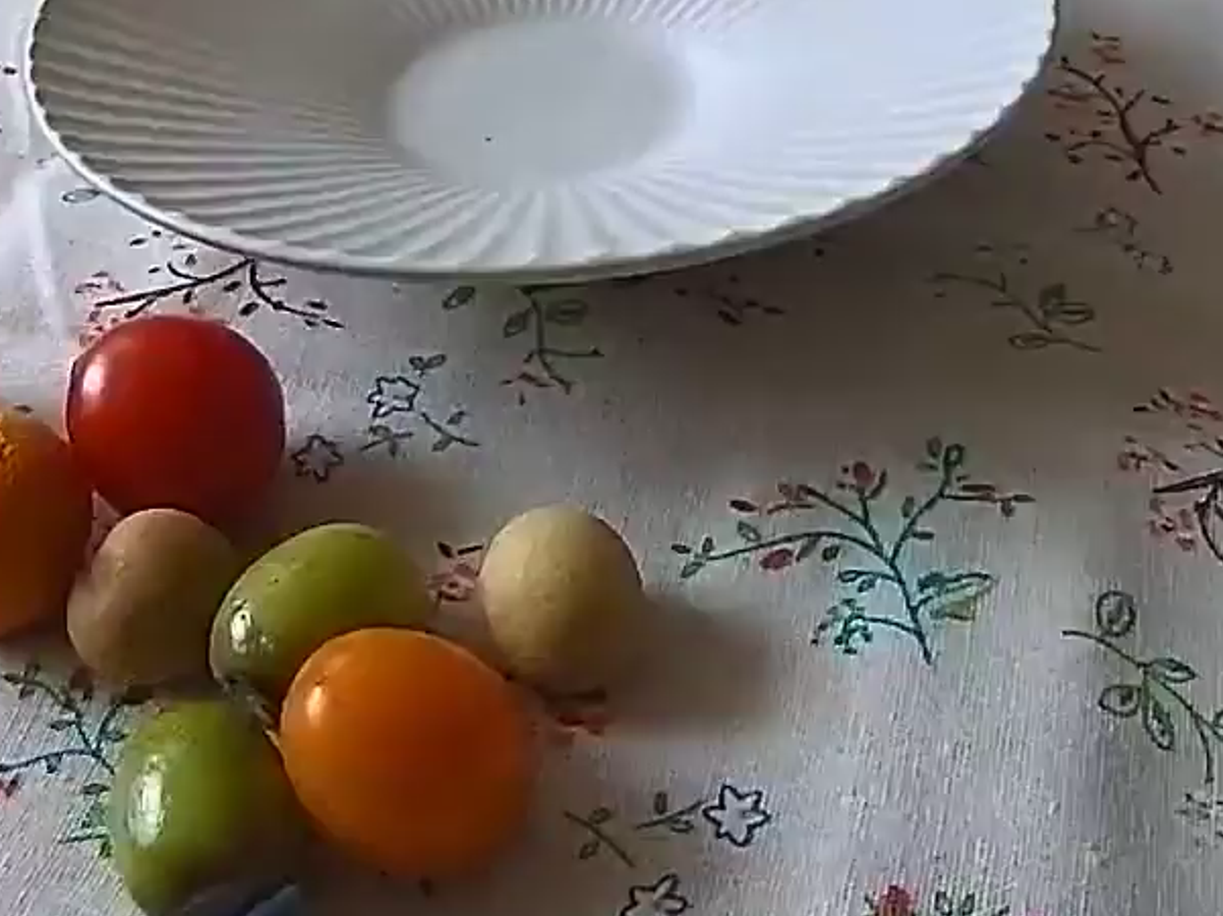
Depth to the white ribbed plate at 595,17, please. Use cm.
About 33.5 centimetres
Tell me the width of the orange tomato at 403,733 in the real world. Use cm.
About 3.3 centimetres
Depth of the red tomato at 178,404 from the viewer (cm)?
About 22.1 centimetres
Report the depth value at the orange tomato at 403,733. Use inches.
About 7.3 inches
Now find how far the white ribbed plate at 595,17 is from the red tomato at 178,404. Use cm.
About 15.9 centimetres
